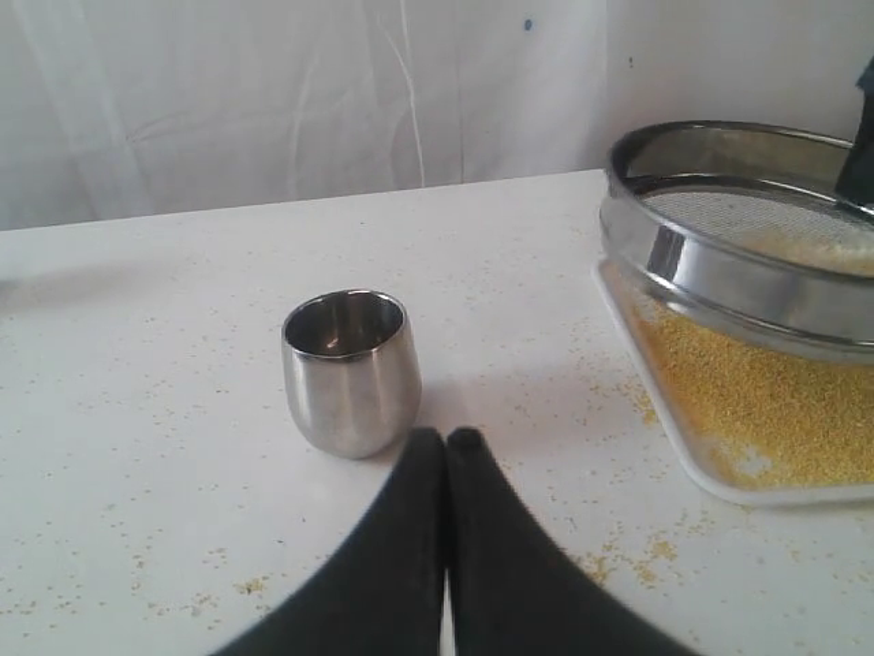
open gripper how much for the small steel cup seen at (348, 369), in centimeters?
approx. 7.1 cm

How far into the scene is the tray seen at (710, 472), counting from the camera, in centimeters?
approx. 35.2 cm

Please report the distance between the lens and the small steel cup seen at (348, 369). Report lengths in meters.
approx. 0.332 m

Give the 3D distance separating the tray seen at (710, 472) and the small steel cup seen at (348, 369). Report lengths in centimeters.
approx. 19.5 cm

